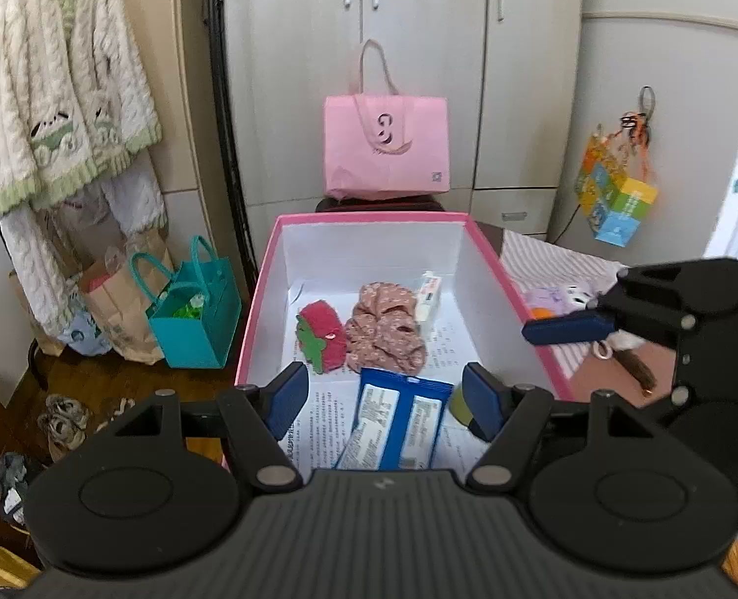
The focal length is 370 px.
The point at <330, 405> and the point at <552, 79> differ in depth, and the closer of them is the point at <330, 405>.
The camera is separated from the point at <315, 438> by 29.0 cm.
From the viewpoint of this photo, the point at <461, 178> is 107.2 cm away.
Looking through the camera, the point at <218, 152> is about 112.4 cm away.
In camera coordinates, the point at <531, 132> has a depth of 100.0 cm.
